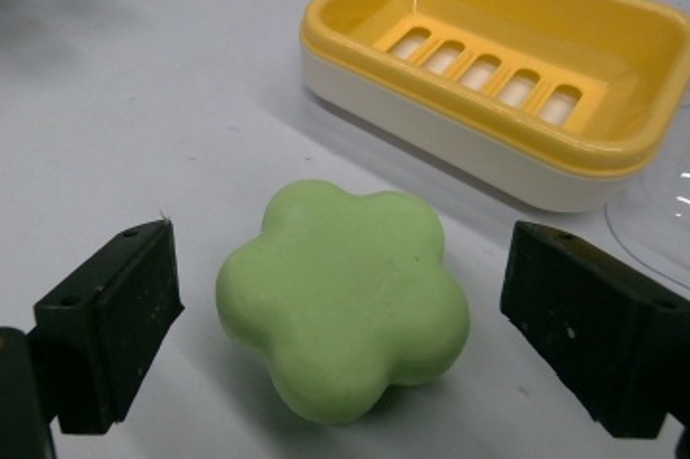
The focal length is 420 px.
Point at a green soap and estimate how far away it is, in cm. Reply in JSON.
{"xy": [342, 299], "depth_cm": 9.9}
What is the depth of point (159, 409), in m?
0.120
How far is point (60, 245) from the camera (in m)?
0.152
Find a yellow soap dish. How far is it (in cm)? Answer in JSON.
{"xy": [530, 85], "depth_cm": 17.7}
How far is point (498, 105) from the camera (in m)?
0.129
